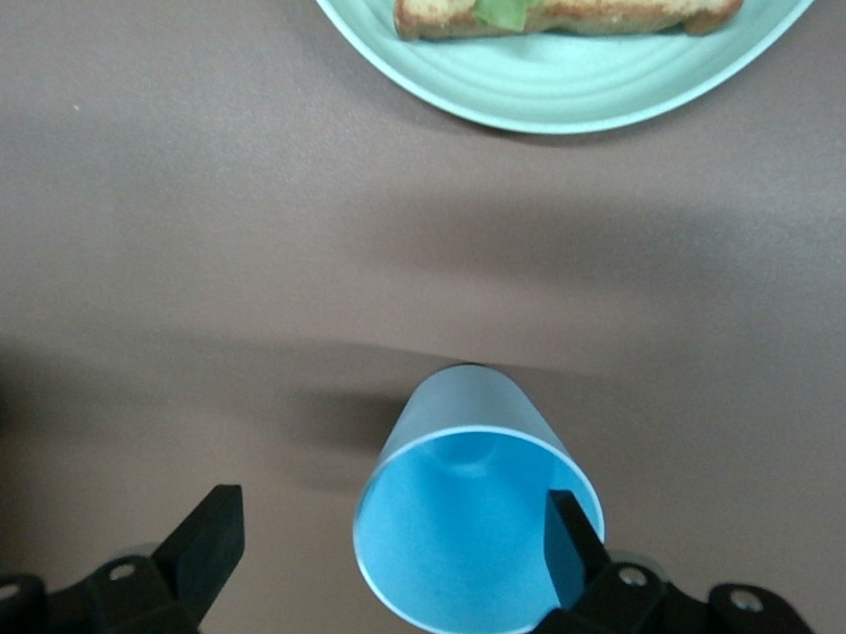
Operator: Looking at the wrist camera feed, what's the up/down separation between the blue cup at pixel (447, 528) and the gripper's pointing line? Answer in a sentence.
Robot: Moving 2.7 cm down aligns it.
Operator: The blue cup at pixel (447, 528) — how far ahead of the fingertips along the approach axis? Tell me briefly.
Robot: 4.5 cm forward.
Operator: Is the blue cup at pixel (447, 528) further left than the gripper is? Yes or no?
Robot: No.
